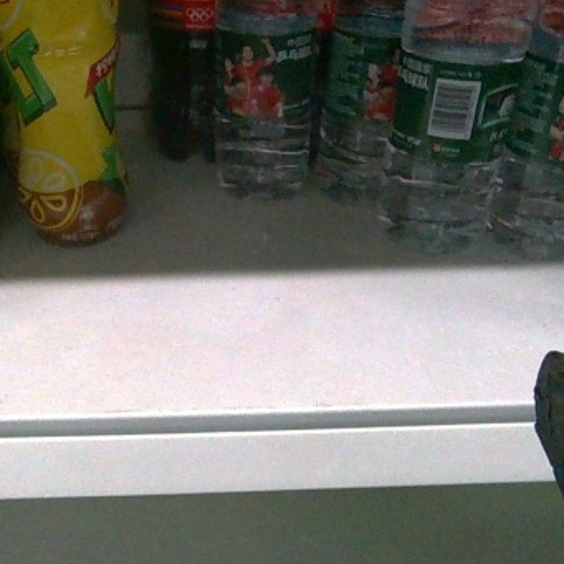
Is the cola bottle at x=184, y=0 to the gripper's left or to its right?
left
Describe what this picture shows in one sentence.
Several drink bottles, including clear ones with green labels and a yellow one, stand toward the back of a pale shelf, with part of a dark gripper at the right edge.
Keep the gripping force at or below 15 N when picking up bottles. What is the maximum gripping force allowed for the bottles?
15 N
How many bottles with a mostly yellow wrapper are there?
One
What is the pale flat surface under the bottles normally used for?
Holding or displaying items
